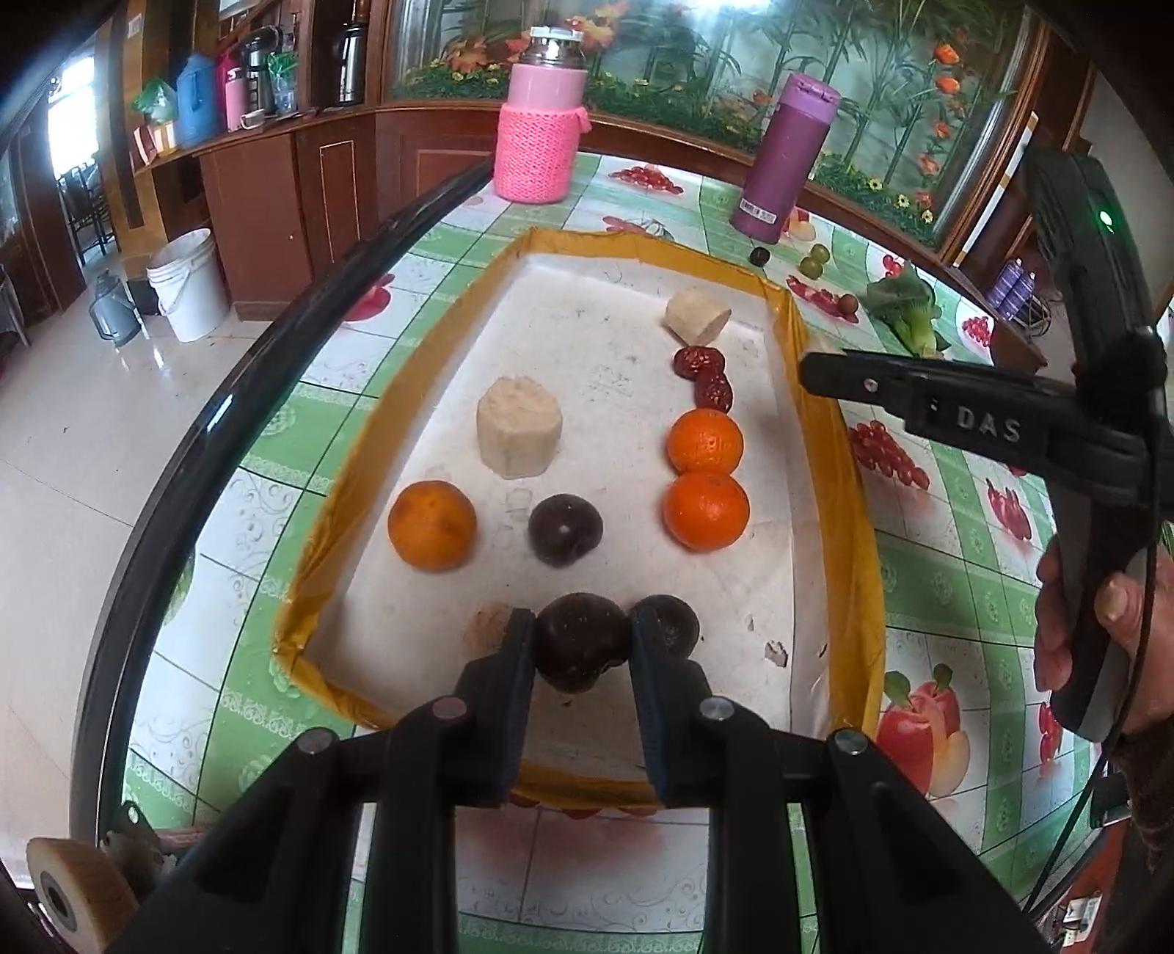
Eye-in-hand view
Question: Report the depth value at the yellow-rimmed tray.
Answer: 6.6 inches

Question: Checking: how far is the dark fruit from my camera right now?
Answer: 6.3 inches

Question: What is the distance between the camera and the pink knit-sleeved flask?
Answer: 11.2 inches

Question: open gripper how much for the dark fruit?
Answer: 1.1 inches

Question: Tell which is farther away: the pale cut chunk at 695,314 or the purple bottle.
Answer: the purple bottle

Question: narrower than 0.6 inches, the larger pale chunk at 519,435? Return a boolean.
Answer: false

